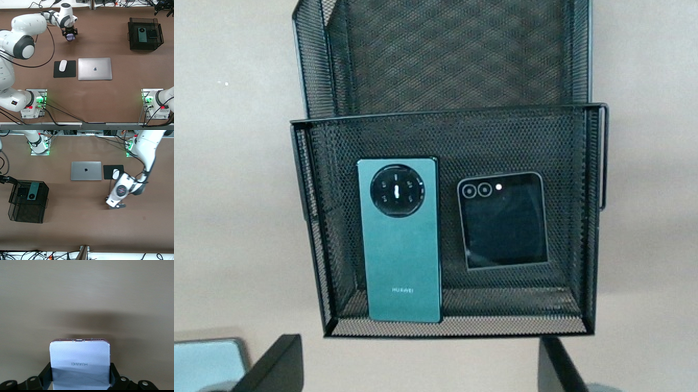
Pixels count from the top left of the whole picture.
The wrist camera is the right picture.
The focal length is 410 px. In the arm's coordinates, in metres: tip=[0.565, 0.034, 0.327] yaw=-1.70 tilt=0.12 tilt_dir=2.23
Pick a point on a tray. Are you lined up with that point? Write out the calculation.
Tray: pixel (589, 209)
Spot straight below the gripper: (456, 220)
Offset right in the image ≈ 0.114 m
Offset up in the image ≈ 0.013 m
Image right, in the arm's axes = (cos(yaw), sin(yaw)) = (cos(-1.70), sin(-1.70)) = (-0.129, -0.992)
Image up, in the arm's axes = (-sin(yaw), cos(yaw)) = (0.992, -0.129)
Move = offset right × image right + offset up × image up = 0.114 × (-0.129, -0.992) + 0.013 × (0.992, -0.129) = (-0.002, -0.115) m
Goal = tip + move = (0.565, 0.034) + (-0.002, -0.115) = (0.563, -0.081) m
Distance to move = √((-0.002)² + (-0.115)²) = 0.115 m
Lined up (within 0.02 m)? 0.115 ≥ 0.02, so no
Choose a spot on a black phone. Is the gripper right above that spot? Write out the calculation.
Black phone: pixel (503, 220)
Spot straight below the gripper: (456, 220)
Offset right in the image ≈ 0.041 m
Offset up in the image ≈ 0.004 m
Image right, in the arm's axes = (cos(yaw), sin(yaw)) = (cos(-1.70), sin(-1.70)) = (-0.129, -0.992)
Image up, in the arm's axes = (-sin(yaw), cos(yaw)) = (0.992, -0.129)
Move = offset right × image right + offset up × image up = 0.041 × (-0.129, -0.992) + 0.004 × (0.992, -0.129) = (-0.001, -0.041) m
Goal = tip + move = (0.565, 0.034) + (-0.001, -0.041) = (0.564, -0.007) m
Distance to move = √((-0.001)² + (-0.041)²) = 0.041 m
Lined up (within 0.02 m)? 0.041 ≥ 0.02, so no
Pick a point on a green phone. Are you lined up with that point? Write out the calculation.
Green phone: pixel (400, 241)
Spot straight below the gripper: (456, 220)
Offset right in the image ≈ -0.050 m
Offset up in the image ≈ -0.017 m
Image right, in the arm's axes = (cos(yaw), sin(yaw)) = (cos(-1.70), sin(-1.70)) = (-0.129, -0.992)
Image up, in the arm's axes = (-sin(yaw), cos(yaw)) = (0.992, -0.129)
Move = offset right × image right + offset up × image up = -0.050 × (-0.129, -0.992) + (-0.017) × (0.992, -0.129) = (-0.010, 0.052) m
Goal = tip + move = (0.565, 0.034) + (-0.010, 0.052) = (0.555, 0.086) m
Distance to move = √((-0.010)² + 0.052²) = 0.053 m
Lined up (within 0.02 m)? 0.053 ≥ 0.02, so no
